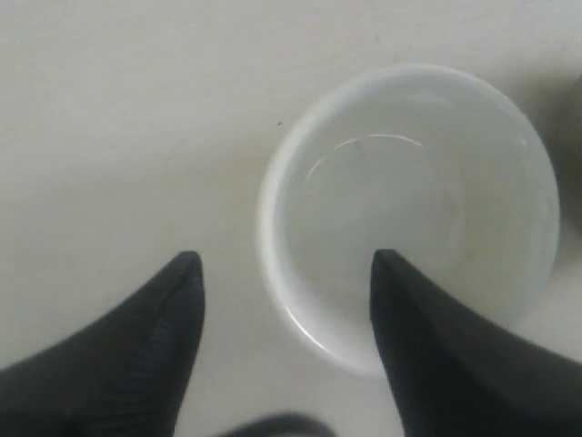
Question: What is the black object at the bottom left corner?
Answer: It appears to be one of the gripper's fingers.

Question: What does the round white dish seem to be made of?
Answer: Smooth, glossy ceramic or plastic

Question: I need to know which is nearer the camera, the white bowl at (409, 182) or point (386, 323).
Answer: point (386, 323)

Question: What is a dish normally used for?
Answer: It is normally used for holding or serving food.

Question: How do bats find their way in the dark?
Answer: Many bats make high-pitched sounds and listen for the echoes.

